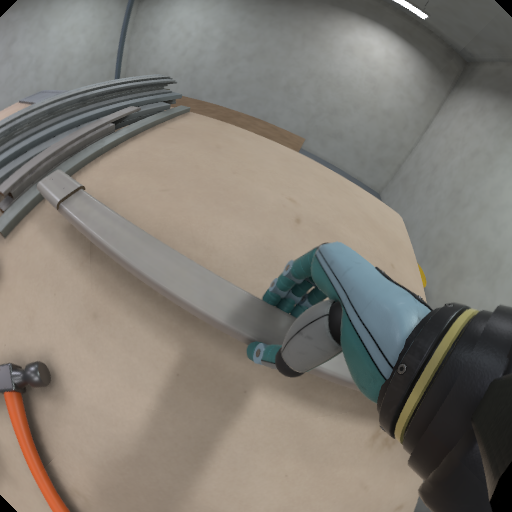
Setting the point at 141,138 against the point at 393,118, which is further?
the point at 393,118

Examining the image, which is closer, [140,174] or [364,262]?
[364,262]

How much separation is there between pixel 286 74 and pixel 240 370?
134.62 inches

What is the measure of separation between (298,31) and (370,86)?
1271 millimetres

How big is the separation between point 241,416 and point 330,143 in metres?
3.43

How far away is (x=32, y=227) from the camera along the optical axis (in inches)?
7.83

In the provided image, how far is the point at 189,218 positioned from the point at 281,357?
10.23 inches

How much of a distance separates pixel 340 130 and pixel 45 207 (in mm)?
3378

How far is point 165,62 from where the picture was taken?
234.5 cm

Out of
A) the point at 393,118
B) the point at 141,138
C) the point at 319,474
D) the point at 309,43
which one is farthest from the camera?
the point at 393,118

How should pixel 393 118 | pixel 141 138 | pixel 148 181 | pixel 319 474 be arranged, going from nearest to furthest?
pixel 319 474
pixel 148 181
pixel 141 138
pixel 393 118

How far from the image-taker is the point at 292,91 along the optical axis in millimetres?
2389

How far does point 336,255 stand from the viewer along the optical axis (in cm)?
11.4

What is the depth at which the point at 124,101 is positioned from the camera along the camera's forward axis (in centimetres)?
44.9

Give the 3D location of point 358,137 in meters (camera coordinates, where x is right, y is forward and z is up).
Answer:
(1.536, 2.558, 1.776)

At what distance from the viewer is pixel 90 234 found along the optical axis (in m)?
0.17

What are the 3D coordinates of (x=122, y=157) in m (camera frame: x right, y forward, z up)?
(-0.288, 0.358, 0.213)

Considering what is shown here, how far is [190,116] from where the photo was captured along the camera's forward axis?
591 millimetres

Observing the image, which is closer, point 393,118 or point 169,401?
point 169,401

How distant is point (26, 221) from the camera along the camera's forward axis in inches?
7.79

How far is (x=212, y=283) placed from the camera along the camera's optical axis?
0.19 metres

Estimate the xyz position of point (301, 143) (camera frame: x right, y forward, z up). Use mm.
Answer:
(249, 1025, 616)

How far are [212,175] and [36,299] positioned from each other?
377 millimetres
